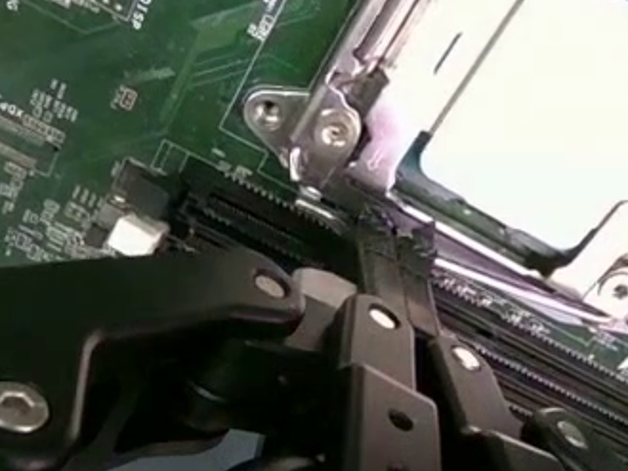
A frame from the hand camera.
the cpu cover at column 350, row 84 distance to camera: 0.14 m
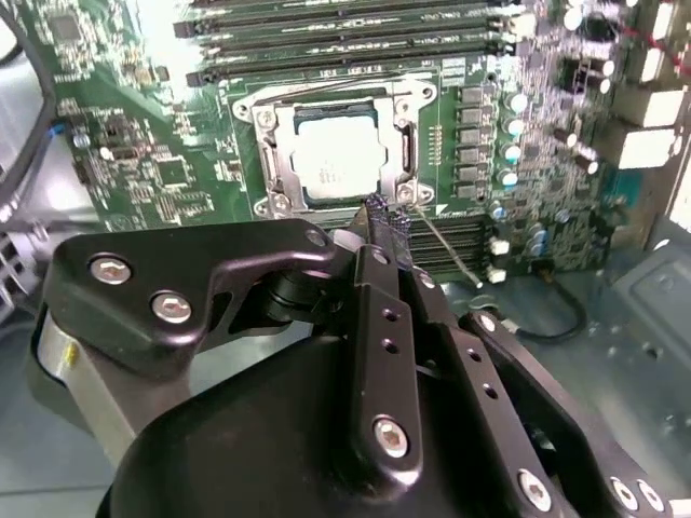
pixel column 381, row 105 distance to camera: 0.21 m
